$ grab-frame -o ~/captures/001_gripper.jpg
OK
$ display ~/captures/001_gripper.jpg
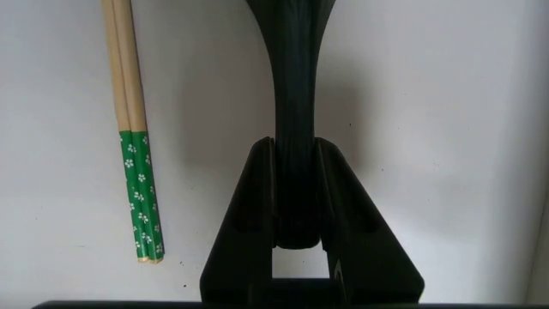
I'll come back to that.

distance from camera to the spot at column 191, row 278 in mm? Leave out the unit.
176
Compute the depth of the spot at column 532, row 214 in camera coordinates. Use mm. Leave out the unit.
154
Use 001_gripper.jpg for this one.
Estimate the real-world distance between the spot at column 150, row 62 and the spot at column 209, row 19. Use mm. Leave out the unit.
41
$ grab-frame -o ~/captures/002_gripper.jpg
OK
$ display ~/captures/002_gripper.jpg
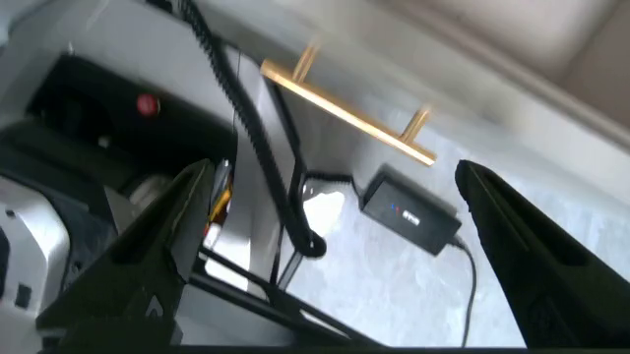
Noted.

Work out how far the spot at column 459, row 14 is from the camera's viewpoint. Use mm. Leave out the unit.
283
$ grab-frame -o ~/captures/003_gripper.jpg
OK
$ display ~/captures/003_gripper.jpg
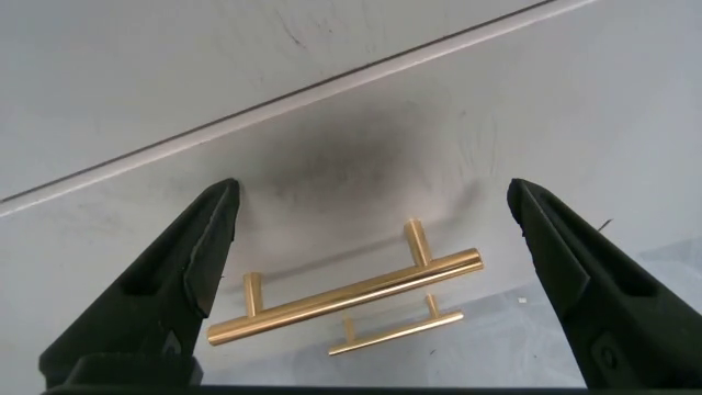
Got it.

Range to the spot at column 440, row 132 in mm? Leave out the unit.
133
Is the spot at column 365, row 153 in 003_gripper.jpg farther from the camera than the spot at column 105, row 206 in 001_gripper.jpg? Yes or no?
no
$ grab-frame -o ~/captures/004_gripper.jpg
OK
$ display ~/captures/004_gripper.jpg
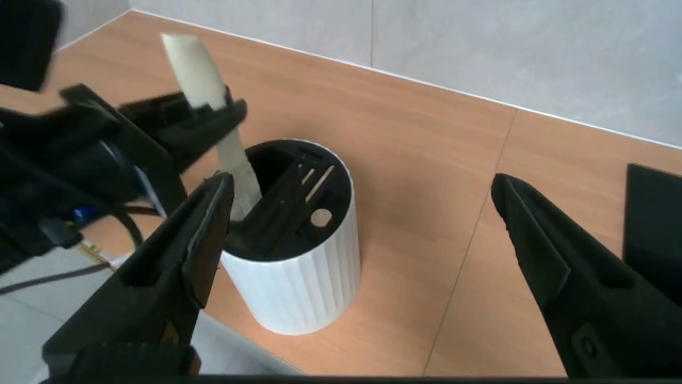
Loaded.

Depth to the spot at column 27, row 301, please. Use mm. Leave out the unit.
1014
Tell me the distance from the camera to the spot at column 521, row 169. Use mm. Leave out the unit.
555
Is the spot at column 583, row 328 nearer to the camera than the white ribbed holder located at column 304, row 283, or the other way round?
spot at column 583, row 328
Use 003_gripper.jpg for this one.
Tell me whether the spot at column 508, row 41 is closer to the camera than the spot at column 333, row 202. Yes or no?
yes
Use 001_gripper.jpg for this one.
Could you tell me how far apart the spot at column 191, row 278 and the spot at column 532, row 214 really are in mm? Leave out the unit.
200
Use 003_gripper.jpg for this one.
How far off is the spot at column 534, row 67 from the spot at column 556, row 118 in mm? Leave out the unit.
32
